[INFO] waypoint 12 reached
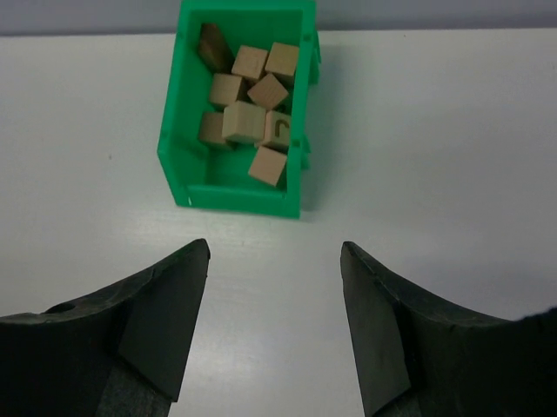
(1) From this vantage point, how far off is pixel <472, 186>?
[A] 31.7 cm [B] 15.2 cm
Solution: [A] 31.7 cm
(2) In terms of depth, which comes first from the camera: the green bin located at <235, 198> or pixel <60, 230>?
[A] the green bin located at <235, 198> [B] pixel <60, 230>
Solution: [A] the green bin located at <235, 198>
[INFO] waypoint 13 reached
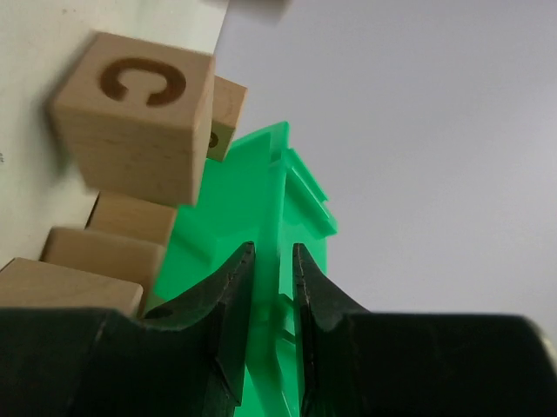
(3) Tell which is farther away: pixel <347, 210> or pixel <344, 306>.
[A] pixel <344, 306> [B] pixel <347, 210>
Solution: [B] pixel <347, 210>
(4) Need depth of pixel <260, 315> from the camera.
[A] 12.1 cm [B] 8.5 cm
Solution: [A] 12.1 cm
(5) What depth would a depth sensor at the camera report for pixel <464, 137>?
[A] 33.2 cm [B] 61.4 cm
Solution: [B] 61.4 cm
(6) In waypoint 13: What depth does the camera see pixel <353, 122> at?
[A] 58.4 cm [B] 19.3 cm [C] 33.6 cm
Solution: [A] 58.4 cm
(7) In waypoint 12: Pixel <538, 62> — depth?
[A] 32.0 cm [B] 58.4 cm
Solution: [A] 32.0 cm
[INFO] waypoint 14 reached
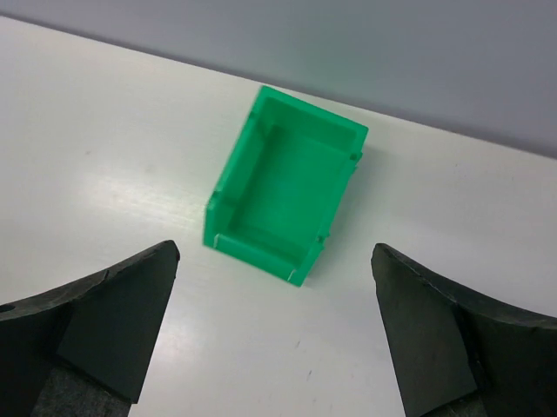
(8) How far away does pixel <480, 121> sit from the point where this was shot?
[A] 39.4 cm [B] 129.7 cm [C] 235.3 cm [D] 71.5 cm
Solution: [A] 39.4 cm
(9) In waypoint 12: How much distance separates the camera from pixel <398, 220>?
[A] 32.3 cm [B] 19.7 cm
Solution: [A] 32.3 cm
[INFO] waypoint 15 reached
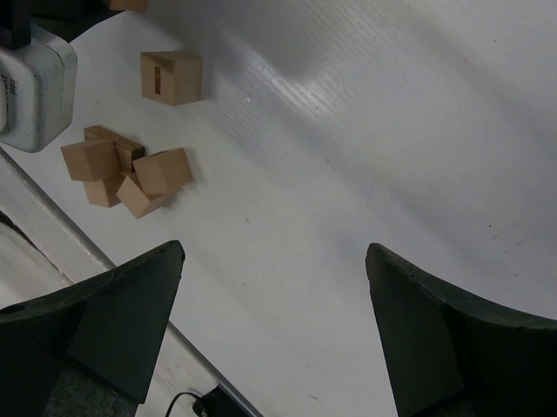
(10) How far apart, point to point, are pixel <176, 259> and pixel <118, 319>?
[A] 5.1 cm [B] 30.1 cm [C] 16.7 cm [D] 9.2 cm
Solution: [A] 5.1 cm
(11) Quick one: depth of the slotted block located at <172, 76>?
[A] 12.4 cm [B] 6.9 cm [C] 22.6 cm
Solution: [C] 22.6 cm
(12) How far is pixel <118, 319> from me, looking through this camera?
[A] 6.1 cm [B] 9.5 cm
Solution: [B] 9.5 cm
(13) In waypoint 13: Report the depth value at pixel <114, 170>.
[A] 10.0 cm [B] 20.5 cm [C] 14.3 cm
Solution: [A] 10.0 cm
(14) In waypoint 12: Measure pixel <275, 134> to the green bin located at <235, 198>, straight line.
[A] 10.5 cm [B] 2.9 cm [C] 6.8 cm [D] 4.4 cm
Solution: [C] 6.8 cm
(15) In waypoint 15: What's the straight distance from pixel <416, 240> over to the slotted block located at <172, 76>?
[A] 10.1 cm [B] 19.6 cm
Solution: [B] 19.6 cm
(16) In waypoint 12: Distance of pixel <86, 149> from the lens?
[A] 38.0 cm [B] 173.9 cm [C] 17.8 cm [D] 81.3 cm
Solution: [A] 38.0 cm
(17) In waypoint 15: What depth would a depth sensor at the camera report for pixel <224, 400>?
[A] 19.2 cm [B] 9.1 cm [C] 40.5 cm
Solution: [C] 40.5 cm
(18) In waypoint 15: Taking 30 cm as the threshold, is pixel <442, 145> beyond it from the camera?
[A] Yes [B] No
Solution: [B] No
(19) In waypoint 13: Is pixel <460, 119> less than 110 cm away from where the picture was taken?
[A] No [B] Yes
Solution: [B] Yes
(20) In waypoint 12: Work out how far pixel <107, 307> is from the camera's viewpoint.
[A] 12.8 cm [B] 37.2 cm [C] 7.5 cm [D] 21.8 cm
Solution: [C] 7.5 cm
